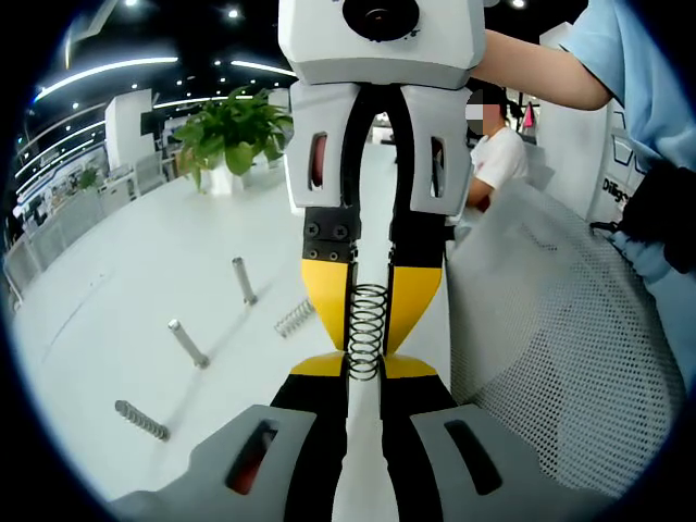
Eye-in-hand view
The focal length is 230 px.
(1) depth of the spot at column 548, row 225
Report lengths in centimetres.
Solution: 16.6cm
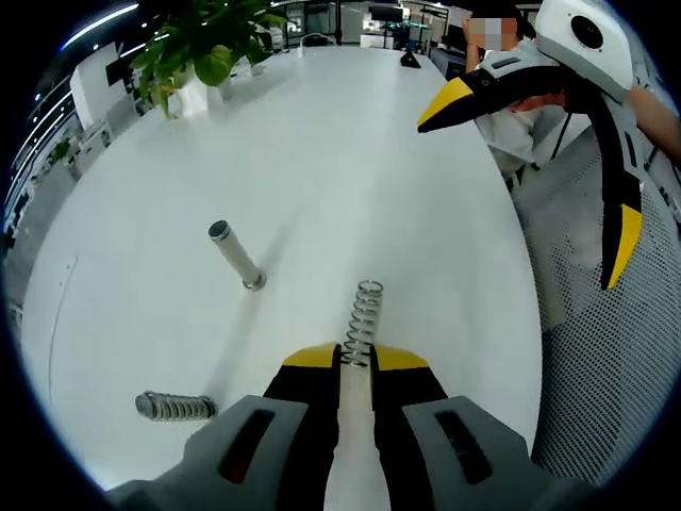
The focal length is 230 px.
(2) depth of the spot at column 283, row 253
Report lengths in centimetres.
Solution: 15.9cm
